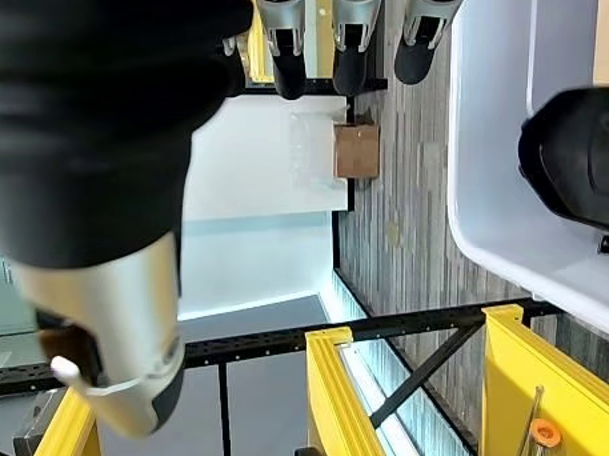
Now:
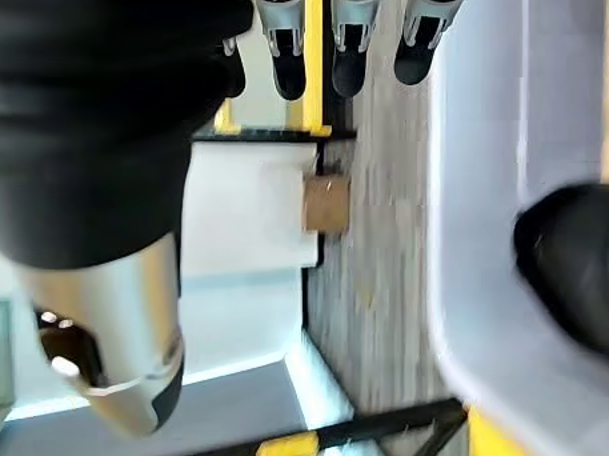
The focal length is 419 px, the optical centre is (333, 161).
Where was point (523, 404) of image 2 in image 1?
[520, 263]
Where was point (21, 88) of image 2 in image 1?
on the gripper
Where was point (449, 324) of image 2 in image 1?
[466, 213]
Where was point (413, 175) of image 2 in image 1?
[441, 120]
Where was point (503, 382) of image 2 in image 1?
[506, 252]
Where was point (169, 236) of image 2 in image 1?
on the gripper
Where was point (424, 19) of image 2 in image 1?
on the gripper
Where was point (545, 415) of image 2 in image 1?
[536, 268]
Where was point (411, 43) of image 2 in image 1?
on the gripper
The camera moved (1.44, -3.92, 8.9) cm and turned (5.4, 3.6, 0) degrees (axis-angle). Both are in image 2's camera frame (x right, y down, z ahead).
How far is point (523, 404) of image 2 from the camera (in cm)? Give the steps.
In image 1: (520, 263)
Lens distortion: small
Without the rotation = (520, 263) rotated by (-5.4, -3.6, 0) degrees = (494, 303)
Shift in y = 303 - 404 = -101 px
Pixels from centre = 303 - 161 = 142 px
Depth = (focal length × move down - pixels from centre × move ahead) / shift = (419 × (-3.92) - 142 × 8.9) / (-101) = (-1642.48 - 1263.8) / (-101) = -2906.28 / (-101) = 28.8 cm
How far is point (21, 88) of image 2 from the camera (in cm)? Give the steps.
In image 1: it moves with the camera, so can't triangulate
Depth by eye ≈ 4.8 cm
